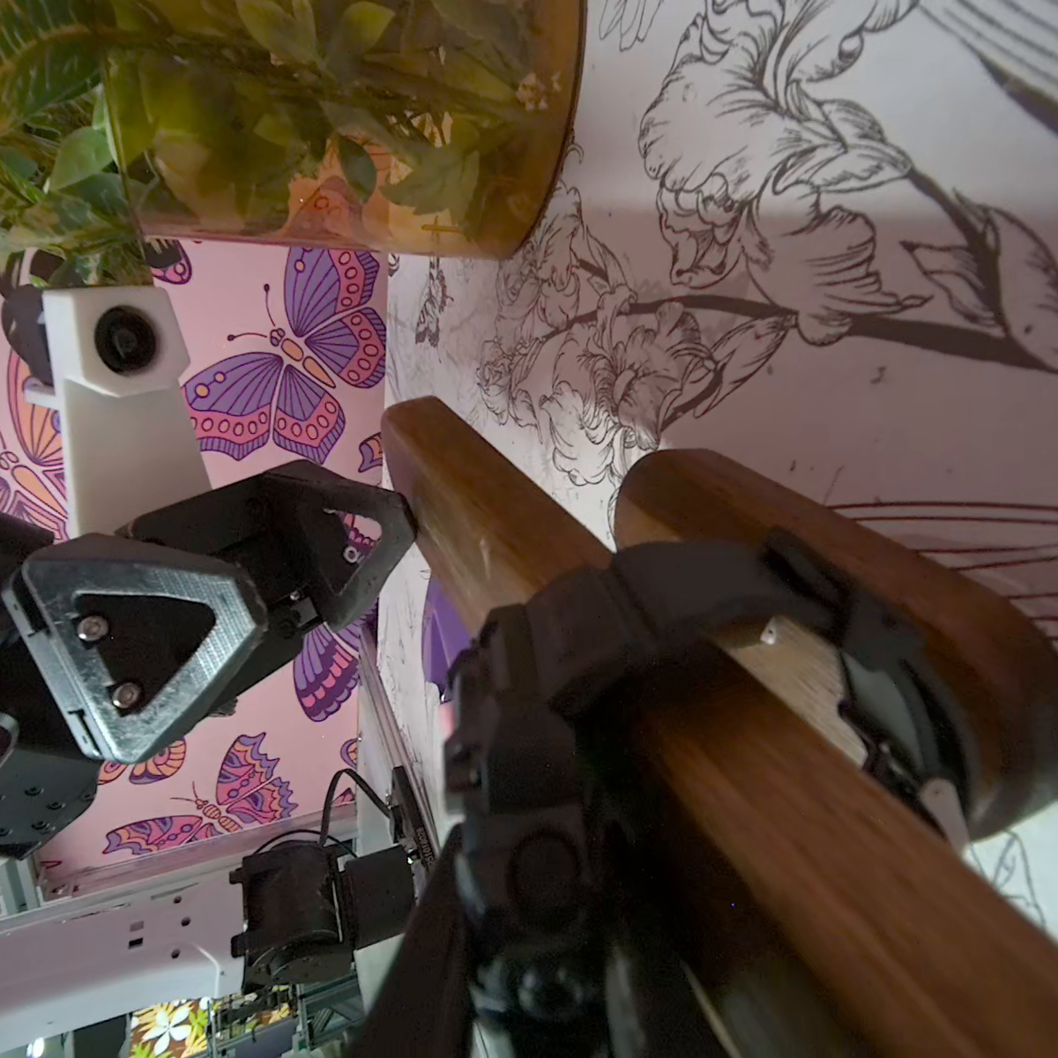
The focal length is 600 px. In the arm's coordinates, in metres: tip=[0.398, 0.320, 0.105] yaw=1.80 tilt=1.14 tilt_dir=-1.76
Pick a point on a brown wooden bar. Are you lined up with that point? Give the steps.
Brown wooden bar: pixel (884, 942)
Spot straight below the gripper: (905, 738)
Gap right in the picture ≈ 0.048 m (measured in the arm's xy plane; from this camera angle, the point appears left of the landing spot)
Gap up in the picture ≈ 0.016 m (measured in the arm's xy plane; from this camera angle, the point appears below the landing spot)
Picture right, in the arm's axes = (cos(yaw), sin(yaw)) = (cos(1.80), sin(1.80)) = (-0.227, 0.974)
Picture up, in the arm's axes = (-sin(yaw), cos(yaw)) = (-0.974, -0.227)
Move = gap right · picture right + gap up · picture up = 0.048 · (-0.227, 0.974) + 0.016 · (-0.974, -0.227) = (-0.026, 0.043) m
New position = tip + move = (0.398, 0.320) + (-0.026, 0.043) = (0.372, 0.363) m
Length of the move = √((-0.026)² + 0.043²) = 0.050 m
Lined up (within 0.02 m)? 0.050 ≥ 0.02, so no
